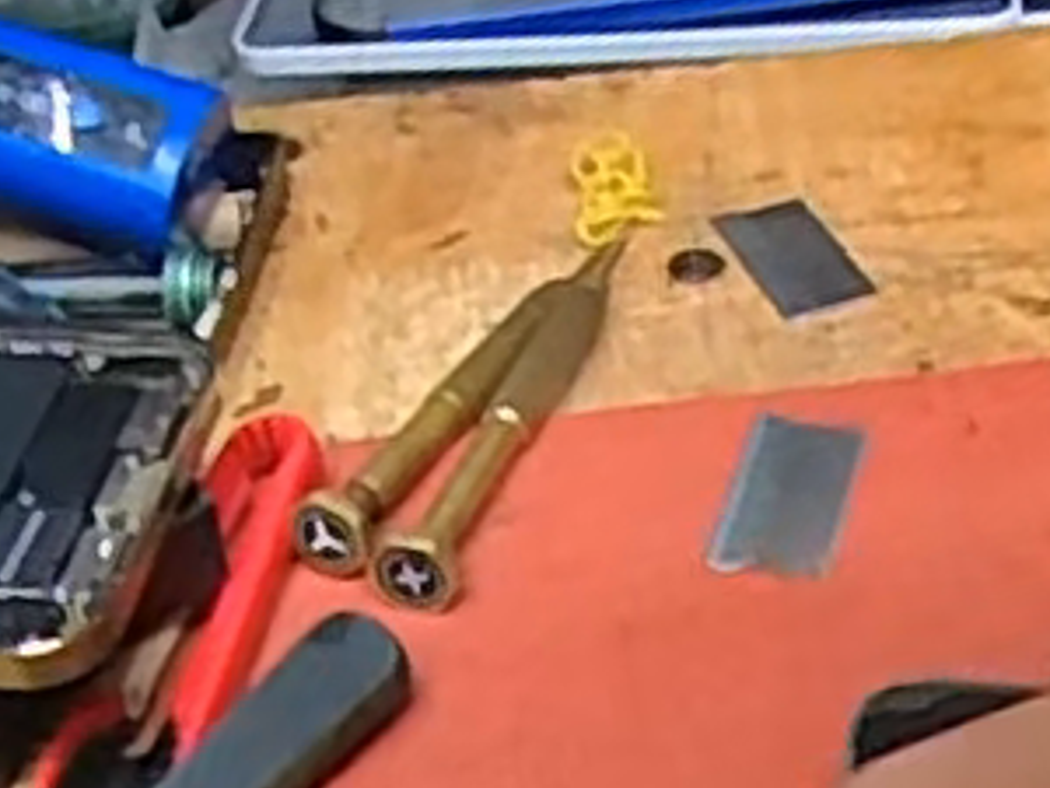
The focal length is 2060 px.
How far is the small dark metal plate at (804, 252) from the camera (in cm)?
39.8
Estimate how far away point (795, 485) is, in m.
0.329
